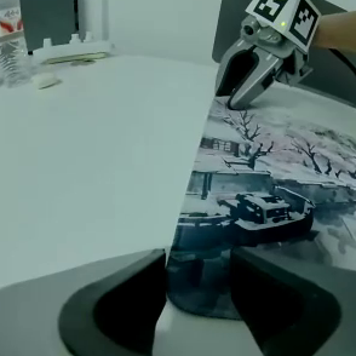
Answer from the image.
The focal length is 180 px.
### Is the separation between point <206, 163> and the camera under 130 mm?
nope

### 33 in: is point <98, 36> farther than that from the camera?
nope

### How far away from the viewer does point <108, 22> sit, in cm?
about 48.1 cm

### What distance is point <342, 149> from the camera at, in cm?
about 22.2 cm

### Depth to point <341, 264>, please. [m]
about 0.106 m

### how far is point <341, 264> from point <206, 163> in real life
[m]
about 0.150 m

